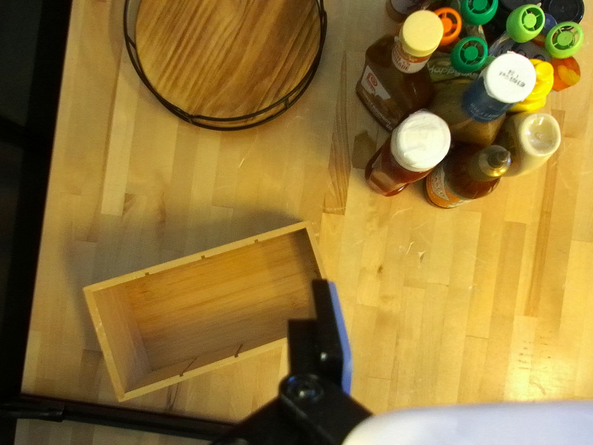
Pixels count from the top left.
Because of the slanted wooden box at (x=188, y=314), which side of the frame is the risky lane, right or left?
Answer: Left
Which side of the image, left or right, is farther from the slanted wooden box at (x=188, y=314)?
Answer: Right
